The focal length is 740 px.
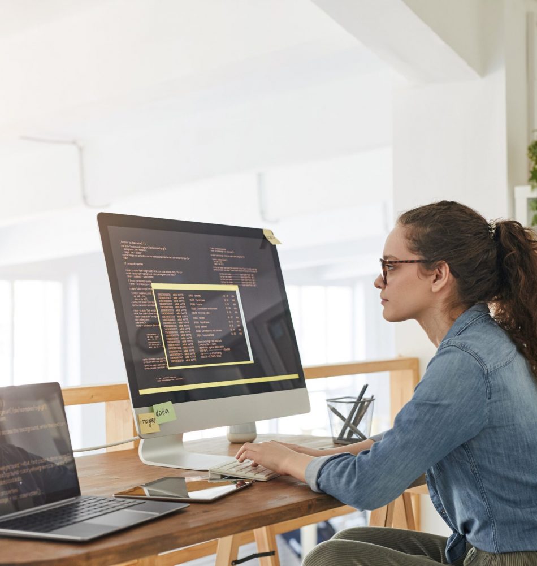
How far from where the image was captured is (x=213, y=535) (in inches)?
40.4

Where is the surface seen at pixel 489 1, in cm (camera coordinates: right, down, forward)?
(90, -114, 298)

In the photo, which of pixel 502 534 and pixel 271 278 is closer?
pixel 502 534

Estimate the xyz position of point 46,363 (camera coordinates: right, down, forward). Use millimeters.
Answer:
(-2771, 1010, 9188)

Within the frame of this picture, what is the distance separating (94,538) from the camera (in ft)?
3.06

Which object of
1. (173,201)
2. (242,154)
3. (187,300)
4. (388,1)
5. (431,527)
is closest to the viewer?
(187,300)

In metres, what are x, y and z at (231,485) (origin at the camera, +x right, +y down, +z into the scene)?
(-0.06, 0.35, 1.27)

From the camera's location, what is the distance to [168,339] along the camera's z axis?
151cm

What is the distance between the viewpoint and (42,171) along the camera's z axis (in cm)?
570

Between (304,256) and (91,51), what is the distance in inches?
257

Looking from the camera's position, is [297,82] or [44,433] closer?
[44,433]

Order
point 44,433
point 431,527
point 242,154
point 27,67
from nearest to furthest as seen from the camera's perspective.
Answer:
point 44,433 < point 431,527 < point 27,67 < point 242,154

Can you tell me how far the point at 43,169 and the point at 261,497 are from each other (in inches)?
196

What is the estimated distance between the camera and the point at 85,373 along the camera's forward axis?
9.42 m

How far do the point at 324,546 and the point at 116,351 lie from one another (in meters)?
8.77

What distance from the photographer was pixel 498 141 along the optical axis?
2.95 m

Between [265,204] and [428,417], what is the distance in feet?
16.3

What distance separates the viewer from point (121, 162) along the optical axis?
5391mm

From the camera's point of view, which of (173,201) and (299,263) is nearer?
(173,201)

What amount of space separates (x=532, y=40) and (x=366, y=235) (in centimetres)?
438

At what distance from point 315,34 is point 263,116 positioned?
71.5 inches

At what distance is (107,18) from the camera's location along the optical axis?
11.5 ft

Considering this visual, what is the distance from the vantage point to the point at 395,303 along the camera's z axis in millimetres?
1433
